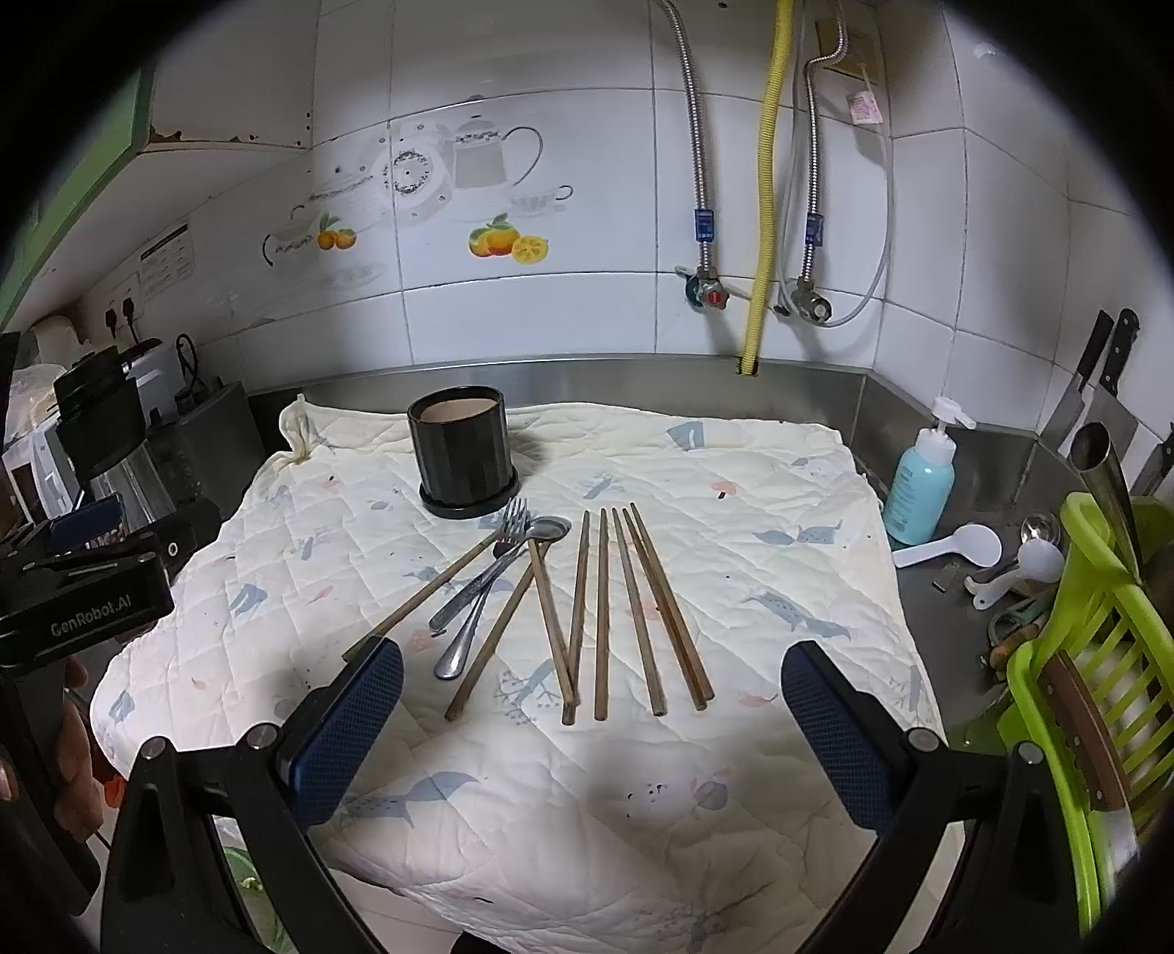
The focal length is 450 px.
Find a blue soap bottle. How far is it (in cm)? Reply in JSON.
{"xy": [923, 481], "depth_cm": 37.0}
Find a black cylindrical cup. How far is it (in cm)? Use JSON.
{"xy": [458, 425], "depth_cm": 40.9}
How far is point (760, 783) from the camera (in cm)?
21.8
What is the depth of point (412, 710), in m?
0.272
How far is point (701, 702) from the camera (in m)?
0.271
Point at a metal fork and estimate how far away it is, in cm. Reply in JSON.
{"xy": [515, 518], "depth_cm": 45.8}
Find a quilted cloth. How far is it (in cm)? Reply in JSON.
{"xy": [690, 829], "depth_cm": 19.9}
